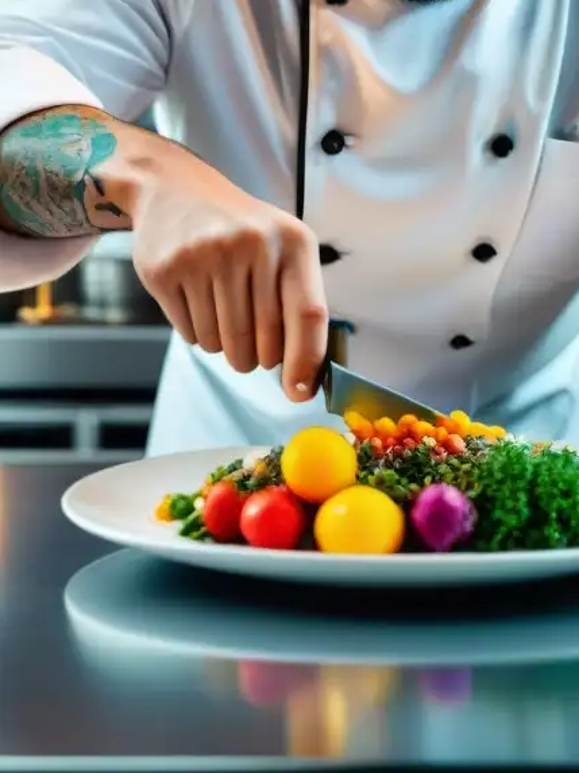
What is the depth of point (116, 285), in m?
3.26
